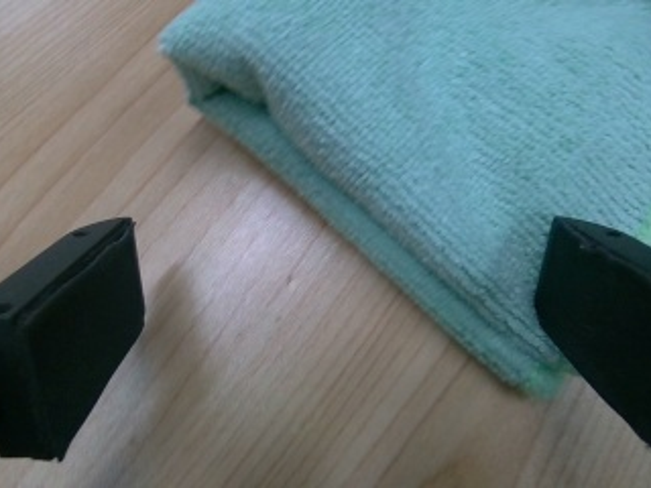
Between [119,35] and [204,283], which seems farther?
[119,35]

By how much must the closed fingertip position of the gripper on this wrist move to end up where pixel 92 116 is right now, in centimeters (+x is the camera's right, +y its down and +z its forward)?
(-7.1, -4.2, 0.6)

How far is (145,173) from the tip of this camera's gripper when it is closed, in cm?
6.0

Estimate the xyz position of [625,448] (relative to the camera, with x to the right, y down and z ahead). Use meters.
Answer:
(0.067, 0.046, 0.100)

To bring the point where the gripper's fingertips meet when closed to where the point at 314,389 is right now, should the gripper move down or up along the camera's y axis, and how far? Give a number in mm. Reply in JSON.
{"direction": "down", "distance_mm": 27}

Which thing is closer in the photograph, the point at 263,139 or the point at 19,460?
the point at 19,460

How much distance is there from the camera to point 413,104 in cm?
10.3

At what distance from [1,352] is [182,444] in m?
0.05

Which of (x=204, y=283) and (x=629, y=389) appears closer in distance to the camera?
(x=629, y=389)

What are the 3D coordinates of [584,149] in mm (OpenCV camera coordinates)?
(59, -21, 101)

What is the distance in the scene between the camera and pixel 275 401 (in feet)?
0.33

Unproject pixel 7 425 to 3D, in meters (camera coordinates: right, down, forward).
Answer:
(-0.046, 0.026, 0.061)

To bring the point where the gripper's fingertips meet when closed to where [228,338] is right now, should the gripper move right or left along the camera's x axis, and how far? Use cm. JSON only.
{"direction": "left", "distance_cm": 2.9}

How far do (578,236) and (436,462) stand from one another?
0.06 meters

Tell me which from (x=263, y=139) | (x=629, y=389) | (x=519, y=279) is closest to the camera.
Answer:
(x=629, y=389)

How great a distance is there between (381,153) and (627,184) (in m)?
0.05

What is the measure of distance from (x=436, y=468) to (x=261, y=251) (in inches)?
2.49

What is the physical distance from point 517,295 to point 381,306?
0.100ft

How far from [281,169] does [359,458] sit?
2.77 inches

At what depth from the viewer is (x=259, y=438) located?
0.317 ft

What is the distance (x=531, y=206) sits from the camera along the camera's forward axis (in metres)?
0.10

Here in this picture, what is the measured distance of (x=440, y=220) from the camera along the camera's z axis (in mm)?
99

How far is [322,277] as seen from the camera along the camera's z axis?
10.8 centimetres

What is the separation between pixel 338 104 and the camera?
100mm

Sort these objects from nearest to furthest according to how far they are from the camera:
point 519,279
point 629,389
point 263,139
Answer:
point 629,389 < point 519,279 < point 263,139

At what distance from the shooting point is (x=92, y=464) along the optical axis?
0.307 feet

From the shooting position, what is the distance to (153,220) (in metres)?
0.11
